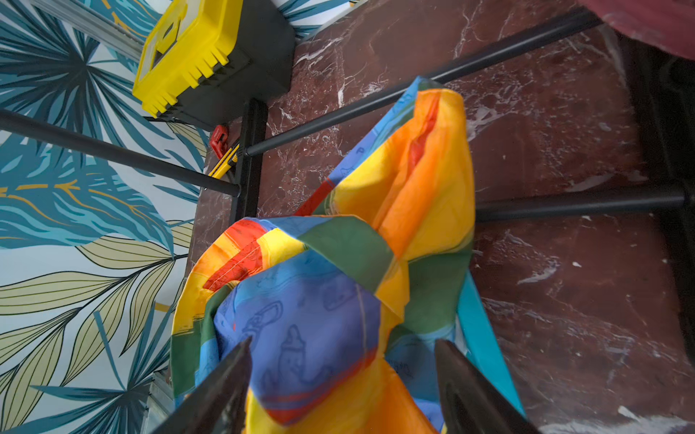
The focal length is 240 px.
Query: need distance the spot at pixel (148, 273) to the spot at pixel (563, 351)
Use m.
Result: Roughly 0.790 meters in a straight line.
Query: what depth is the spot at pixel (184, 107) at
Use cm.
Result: I'd say 55.6 centimeters.
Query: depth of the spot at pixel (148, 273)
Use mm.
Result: About 615 millimeters.
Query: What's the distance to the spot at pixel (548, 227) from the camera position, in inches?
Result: Roughly 8.9 inches.
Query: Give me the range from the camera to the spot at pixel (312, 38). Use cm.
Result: Roughly 49.5 centimeters.
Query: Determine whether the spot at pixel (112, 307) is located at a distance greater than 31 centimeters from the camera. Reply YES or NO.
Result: YES
